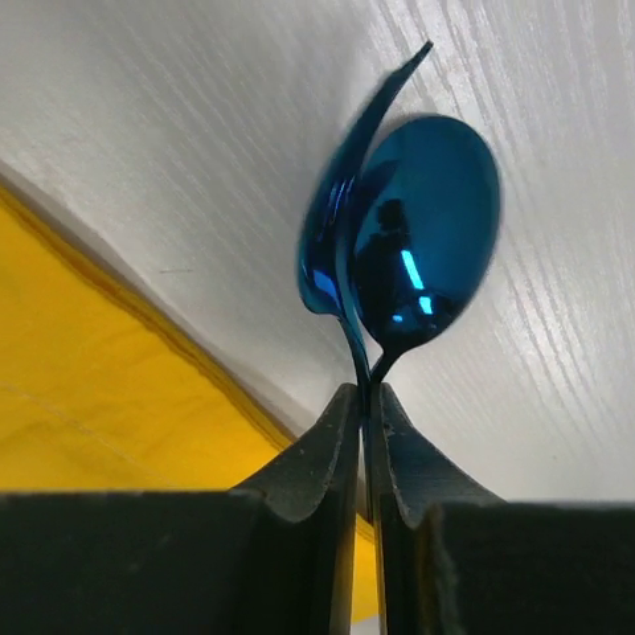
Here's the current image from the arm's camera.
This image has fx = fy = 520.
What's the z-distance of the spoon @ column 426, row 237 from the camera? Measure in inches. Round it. Around 5 inches.
